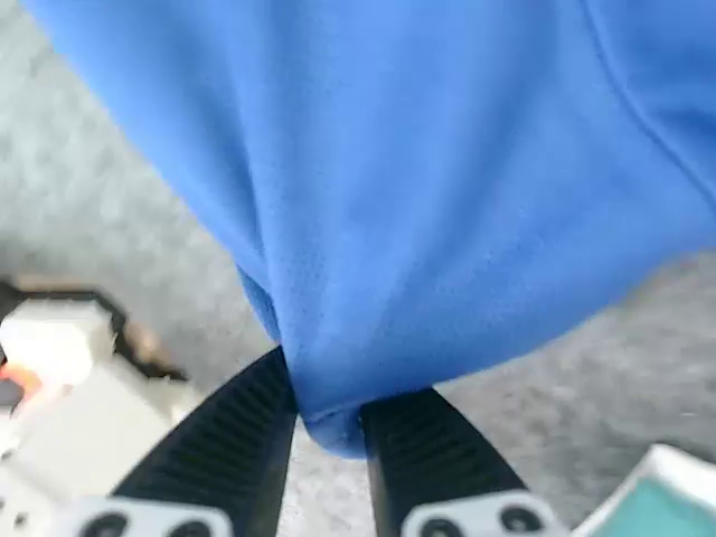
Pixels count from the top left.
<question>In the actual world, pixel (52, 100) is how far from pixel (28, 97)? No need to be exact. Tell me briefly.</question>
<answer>The distance is about 10 millimetres.</answer>
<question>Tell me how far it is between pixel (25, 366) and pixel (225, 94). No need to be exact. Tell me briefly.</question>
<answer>Just about 193 millimetres.</answer>
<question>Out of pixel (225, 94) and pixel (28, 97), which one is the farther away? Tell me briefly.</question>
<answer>Pixel (28, 97) is more distant.</answer>
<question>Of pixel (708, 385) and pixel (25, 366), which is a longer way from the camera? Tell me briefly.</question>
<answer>Pixel (25, 366), by depth.</answer>
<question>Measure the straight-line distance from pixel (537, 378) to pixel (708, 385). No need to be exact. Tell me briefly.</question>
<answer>approx 45 millimetres</answer>
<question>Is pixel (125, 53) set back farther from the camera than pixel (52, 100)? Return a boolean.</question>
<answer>false</answer>
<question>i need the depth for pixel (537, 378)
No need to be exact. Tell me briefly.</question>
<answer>About 161 millimetres from the camera.</answer>
